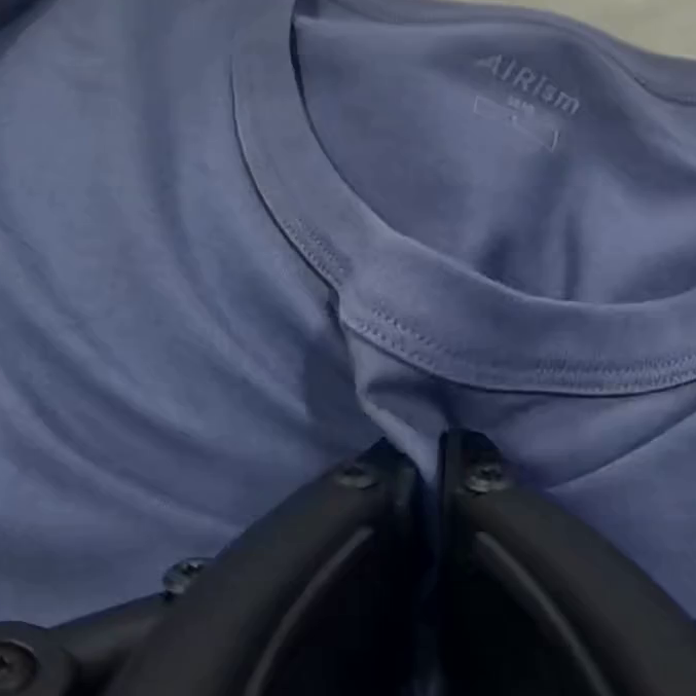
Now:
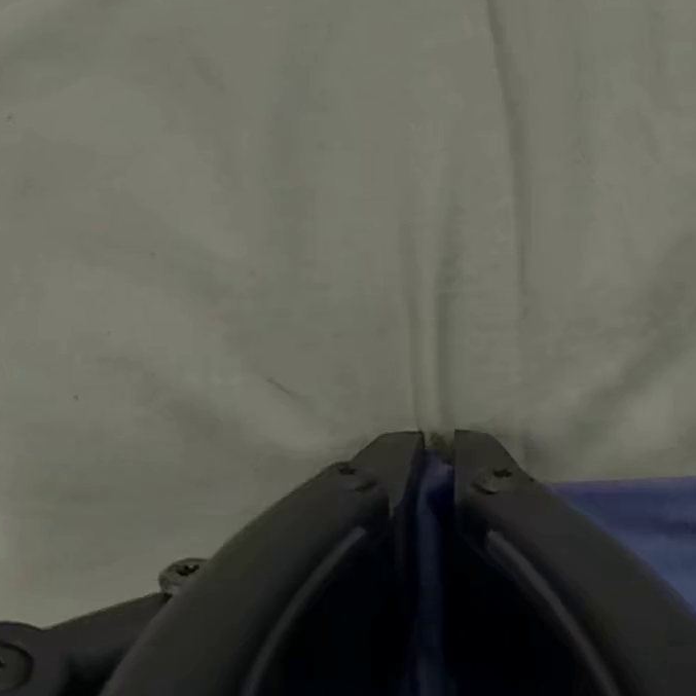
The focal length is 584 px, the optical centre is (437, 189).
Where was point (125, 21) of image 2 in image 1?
out of view
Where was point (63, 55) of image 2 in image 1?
out of view
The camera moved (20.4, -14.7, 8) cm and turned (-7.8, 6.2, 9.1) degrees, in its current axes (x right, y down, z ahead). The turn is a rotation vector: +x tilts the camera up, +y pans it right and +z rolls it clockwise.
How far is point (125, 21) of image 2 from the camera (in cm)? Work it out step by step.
Match in image 1: out of view, so can't triangulate
Estimated depth ≈ 12.7 cm
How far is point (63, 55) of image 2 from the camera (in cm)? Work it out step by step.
Match in image 1: out of view, so can't triangulate
Estimated depth ≈ 12.3 cm
